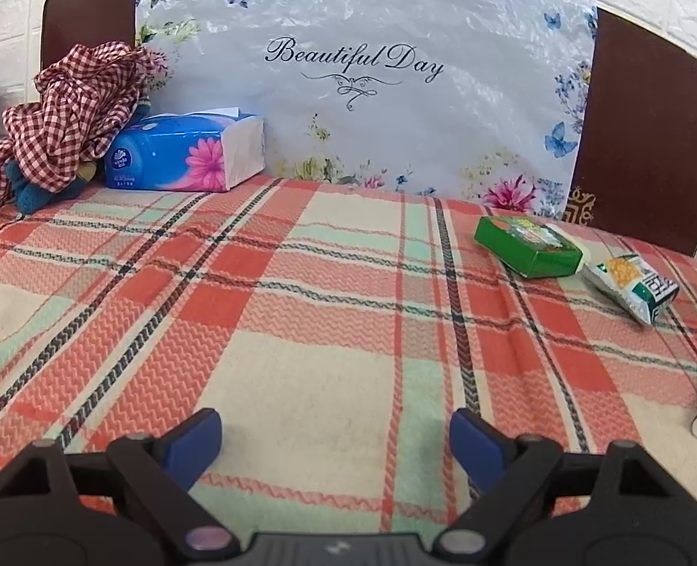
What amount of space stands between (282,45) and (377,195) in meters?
0.179

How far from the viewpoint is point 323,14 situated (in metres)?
0.356

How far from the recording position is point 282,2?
0.352m

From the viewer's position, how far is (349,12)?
0.354 meters

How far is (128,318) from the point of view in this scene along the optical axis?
0.194 metres

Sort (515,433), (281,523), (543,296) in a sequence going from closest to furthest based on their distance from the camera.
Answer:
(281,523) → (515,433) → (543,296)

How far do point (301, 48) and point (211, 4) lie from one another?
0.358ft

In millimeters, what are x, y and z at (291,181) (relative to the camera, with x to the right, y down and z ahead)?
(-53, -96, 396)

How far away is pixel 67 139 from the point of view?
0.925 ft

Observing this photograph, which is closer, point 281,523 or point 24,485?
point 24,485

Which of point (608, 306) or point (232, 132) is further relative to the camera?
point (232, 132)

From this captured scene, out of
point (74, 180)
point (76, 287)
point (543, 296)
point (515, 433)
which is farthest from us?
point (74, 180)

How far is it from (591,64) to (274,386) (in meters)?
0.420

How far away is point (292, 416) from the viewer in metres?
0.157

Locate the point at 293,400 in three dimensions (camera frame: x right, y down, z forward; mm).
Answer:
(-22, 46, 165)

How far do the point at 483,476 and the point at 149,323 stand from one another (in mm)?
164

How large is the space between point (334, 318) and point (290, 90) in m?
0.279

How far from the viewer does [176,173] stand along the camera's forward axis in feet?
1.140

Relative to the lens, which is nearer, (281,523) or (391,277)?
(281,523)

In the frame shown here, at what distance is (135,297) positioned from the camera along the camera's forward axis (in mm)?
209

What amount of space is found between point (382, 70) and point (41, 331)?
1.166 ft

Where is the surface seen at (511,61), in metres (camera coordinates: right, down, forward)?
(0.157, -0.216, 0.356)

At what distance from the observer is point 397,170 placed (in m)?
0.422
